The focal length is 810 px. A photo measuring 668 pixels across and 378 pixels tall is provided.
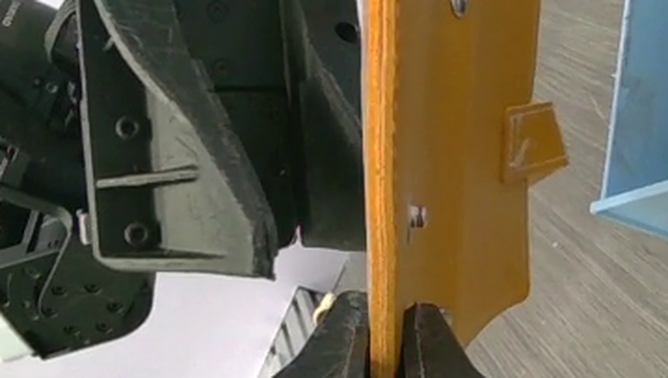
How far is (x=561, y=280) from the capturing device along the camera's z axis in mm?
436

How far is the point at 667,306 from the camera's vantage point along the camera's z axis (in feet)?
1.172

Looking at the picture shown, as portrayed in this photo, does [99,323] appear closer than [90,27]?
No

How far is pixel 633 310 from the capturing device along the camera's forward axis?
37.5 cm

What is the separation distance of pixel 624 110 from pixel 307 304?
1.710ft

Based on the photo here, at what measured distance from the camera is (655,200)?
0.928 feet

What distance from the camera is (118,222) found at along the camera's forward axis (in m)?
0.229

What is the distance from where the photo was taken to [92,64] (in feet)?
0.775

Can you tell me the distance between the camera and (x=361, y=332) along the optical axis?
0.396ft

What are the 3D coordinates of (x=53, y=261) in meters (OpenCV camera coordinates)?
(-0.114, 0.030, 0.339)

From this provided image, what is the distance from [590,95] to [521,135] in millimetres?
322

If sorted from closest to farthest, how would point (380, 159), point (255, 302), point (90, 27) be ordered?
point (380, 159), point (90, 27), point (255, 302)

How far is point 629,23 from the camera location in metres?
0.333

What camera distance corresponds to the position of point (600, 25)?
1.572 ft

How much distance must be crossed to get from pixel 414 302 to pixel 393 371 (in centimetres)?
1.7

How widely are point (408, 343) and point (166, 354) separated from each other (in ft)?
2.451

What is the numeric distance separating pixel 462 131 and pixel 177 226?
97 millimetres

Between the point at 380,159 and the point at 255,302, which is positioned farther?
the point at 255,302

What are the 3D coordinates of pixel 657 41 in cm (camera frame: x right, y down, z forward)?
(13.9, -6.3, 33.6)

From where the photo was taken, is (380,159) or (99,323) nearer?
(380,159)

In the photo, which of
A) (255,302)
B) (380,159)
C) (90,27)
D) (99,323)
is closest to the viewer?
(380,159)

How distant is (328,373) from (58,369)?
0.765 meters

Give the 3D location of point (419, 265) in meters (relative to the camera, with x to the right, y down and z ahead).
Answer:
(0.014, 0.012, 0.127)
